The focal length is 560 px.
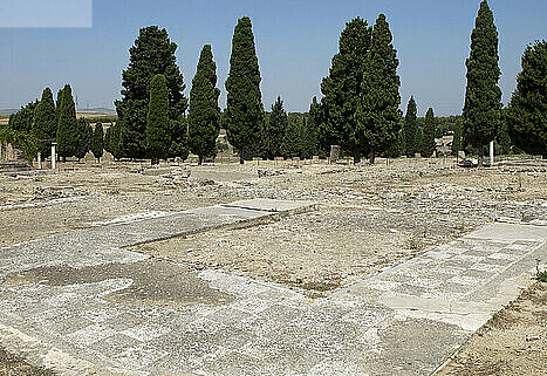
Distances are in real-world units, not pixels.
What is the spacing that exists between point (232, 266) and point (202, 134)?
23685 millimetres

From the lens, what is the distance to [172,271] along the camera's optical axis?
720 cm

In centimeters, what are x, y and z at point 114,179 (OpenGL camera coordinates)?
(-611, 32, -2124)

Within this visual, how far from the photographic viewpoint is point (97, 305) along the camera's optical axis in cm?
573

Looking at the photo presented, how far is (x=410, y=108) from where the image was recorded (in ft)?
154

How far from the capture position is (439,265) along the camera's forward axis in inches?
290

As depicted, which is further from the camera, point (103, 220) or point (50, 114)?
point (50, 114)

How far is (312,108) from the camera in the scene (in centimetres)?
4461

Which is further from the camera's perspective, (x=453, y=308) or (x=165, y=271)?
(x=165, y=271)

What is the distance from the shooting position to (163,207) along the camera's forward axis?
13.5 meters

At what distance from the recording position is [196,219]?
37.2 ft

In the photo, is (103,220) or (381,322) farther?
(103,220)

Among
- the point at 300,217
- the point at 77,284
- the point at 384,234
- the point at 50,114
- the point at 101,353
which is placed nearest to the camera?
the point at 101,353

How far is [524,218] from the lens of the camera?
11120mm

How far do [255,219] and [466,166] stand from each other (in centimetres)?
1866

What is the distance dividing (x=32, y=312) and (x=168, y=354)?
1861 mm

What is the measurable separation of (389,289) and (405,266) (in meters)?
1.17

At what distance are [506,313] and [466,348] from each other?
108 cm

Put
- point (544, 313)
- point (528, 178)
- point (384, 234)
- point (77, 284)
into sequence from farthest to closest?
point (528, 178) > point (384, 234) > point (77, 284) > point (544, 313)

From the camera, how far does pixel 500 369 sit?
4.24m

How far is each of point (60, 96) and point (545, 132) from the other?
30.6 m

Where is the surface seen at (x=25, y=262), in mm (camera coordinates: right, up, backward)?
(-3388, -1022, -7553)

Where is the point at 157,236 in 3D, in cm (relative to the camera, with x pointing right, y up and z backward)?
(-199, -82, -952)
